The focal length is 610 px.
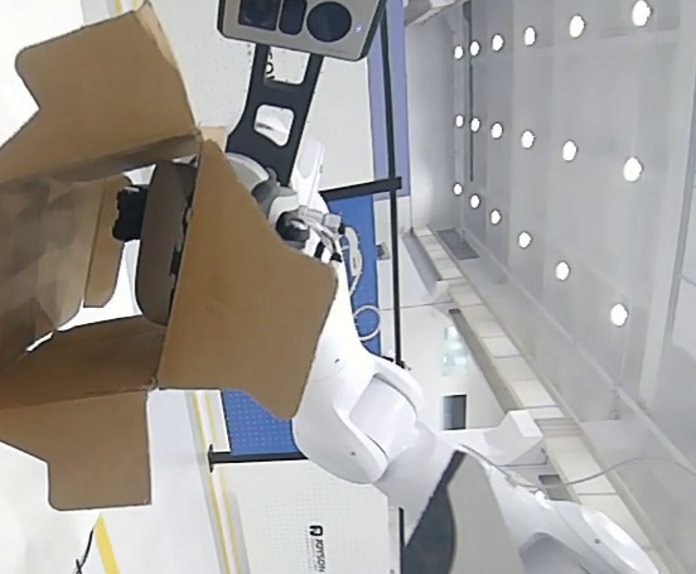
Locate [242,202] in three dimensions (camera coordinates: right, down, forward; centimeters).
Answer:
(-2.6, -2.2, 16.0)

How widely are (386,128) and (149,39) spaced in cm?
314.7

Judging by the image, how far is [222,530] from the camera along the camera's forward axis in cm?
364.3

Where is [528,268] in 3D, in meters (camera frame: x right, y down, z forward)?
(1.719, -0.139, 6.985)

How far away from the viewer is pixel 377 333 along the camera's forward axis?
3506mm

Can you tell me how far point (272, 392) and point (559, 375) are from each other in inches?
253.65

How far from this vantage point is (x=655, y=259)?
536.0cm

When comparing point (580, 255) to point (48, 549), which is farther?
point (580, 255)

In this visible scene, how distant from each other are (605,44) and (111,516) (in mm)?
5358

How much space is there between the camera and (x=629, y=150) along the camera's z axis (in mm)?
5592

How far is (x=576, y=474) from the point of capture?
5.57 m

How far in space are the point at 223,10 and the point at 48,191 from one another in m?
0.11

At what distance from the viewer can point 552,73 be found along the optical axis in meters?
6.49

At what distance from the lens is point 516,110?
7059 mm

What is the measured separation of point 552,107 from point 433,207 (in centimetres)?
145.7

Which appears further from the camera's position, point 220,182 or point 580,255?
point 580,255

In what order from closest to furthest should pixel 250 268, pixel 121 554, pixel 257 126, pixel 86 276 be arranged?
pixel 250 268, pixel 86 276, pixel 257 126, pixel 121 554

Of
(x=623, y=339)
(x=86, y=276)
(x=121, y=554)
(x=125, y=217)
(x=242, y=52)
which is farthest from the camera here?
(x=623, y=339)

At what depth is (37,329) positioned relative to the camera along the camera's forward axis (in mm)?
238

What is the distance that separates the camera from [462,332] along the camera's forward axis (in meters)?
6.78

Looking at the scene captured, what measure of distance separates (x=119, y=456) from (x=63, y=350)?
7.1 cm

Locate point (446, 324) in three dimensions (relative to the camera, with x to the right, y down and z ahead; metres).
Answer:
(0.946, 0.392, 6.631)
